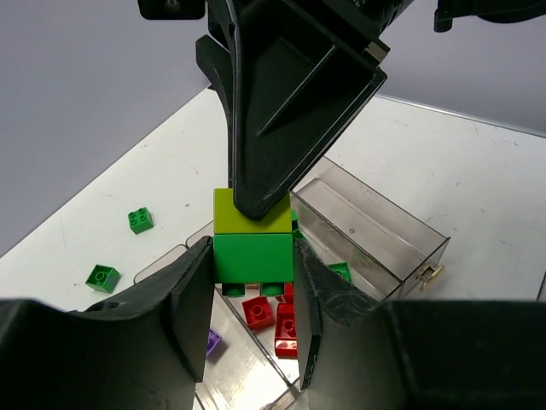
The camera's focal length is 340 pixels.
Report the depth value at the green brick at x=253, y=257. Give it in inches. Return JSON.
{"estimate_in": 5.2}
Report the depth value at the spot at x=437, y=18. Give it in inches. Return JSON.
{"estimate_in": 7.3}
Report the depth value at the yellow-green brick at x=226, y=213. Give it in inches. Return JSON.
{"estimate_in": 5.3}
Report the depth value at the spot at x=500, y=18. Give it in inches. Return JSON.
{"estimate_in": 7.0}
Report the depth value at the spot at x=63, y=68. Give it in inches. Return JSON.
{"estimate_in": 20.9}
Report the depth value at the spot at x=239, y=213. Give it in inches. Return JSON.
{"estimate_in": 5.3}
Is the spot at x=528, y=305 more than 2.7 inches from where the picture was taken? Return JSON.
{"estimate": false}
camera to the spot at x=282, y=342 distance pls
Give it in inches. Return JSON.
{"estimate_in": 15.1}
